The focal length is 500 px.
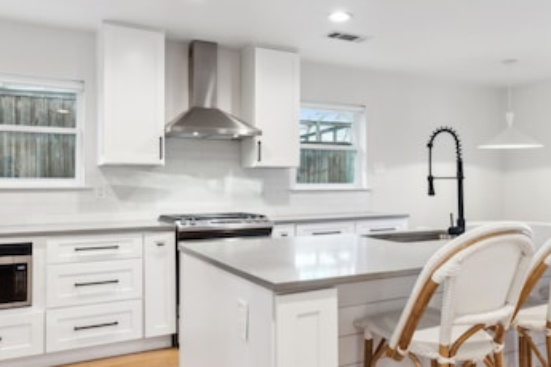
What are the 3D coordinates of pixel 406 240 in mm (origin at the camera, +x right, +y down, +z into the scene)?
(783, 338, 2910)

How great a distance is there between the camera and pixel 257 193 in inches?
184

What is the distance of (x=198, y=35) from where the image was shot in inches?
164

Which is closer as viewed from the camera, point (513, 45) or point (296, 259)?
point (296, 259)

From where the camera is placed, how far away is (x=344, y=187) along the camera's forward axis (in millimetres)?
5175

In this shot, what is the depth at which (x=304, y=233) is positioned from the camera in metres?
4.25

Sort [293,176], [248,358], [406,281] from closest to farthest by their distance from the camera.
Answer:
[248,358] < [406,281] < [293,176]

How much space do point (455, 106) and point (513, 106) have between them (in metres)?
0.86

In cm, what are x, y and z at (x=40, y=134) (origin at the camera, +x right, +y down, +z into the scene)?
(-183, -38, 402)

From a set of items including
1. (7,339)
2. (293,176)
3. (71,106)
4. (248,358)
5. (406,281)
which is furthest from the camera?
(293,176)

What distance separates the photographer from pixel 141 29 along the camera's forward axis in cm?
387

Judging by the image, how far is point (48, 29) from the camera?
3.94m

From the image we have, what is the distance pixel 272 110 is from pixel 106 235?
1762 mm

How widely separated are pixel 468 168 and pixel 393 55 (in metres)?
2.11

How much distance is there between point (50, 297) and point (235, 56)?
8.31 feet

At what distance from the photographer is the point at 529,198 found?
5868 mm

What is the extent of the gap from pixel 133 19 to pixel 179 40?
593 mm

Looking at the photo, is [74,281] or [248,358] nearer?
[248,358]

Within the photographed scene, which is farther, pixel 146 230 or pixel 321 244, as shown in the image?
pixel 146 230

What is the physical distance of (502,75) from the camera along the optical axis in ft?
18.2

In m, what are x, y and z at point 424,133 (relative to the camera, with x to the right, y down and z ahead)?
(1.73, -0.58, 5.70)

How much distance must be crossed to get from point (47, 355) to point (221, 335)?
2.08 metres

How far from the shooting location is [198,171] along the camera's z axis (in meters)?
4.43
